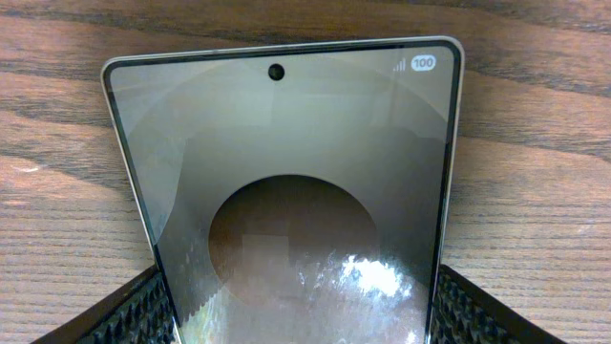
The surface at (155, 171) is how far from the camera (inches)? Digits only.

3.1

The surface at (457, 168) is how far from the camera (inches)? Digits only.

3.2

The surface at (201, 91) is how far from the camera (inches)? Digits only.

2.7

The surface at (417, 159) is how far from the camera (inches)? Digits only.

2.9

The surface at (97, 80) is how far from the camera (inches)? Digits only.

2.8

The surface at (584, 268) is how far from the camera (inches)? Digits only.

3.7

